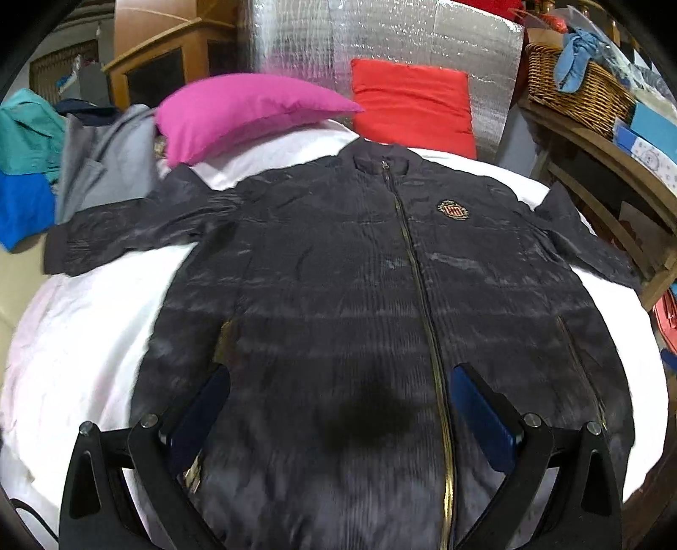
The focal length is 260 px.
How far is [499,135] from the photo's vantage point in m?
0.775

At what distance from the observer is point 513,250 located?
0.866 feet

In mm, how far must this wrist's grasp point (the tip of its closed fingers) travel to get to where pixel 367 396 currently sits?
55

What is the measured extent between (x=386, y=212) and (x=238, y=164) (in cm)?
39.7

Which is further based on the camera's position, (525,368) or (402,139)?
(402,139)

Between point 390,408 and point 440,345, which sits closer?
point 390,408

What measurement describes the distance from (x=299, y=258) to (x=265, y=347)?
10.1 cm

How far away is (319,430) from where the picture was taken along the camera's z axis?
148mm

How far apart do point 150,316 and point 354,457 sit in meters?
0.271

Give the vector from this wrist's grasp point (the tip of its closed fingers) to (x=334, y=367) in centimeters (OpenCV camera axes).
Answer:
(-0.2, 2.1, 5.2)

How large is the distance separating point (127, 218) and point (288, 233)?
1.044 ft

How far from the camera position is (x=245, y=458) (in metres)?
0.132

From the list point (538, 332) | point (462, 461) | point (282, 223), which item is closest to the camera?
point (462, 461)

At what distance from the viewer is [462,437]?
0.139 m

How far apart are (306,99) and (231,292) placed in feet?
1.533

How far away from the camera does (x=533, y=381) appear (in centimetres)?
16.3

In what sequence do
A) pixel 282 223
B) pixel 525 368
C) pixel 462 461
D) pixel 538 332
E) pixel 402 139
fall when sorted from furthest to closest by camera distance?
pixel 402 139
pixel 282 223
pixel 538 332
pixel 525 368
pixel 462 461

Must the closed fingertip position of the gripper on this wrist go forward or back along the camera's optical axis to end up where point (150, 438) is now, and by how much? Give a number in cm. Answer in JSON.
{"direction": "back", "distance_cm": 7.7}

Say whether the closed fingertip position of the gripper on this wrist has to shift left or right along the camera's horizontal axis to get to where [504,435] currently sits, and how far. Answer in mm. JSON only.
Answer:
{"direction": "right", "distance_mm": 53}

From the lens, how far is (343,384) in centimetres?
17.3

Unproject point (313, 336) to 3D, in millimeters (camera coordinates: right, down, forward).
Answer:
(-20, 36, 201)

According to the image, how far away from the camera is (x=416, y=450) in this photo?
136 mm

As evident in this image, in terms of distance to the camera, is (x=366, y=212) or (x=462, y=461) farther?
(x=366, y=212)

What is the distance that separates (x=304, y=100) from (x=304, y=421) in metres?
0.571

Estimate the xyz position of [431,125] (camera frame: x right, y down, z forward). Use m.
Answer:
(0.297, -0.524, 0.664)

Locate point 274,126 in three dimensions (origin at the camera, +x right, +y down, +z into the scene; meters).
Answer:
(-0.135, -0.348, 0.461)

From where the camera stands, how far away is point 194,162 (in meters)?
0.403
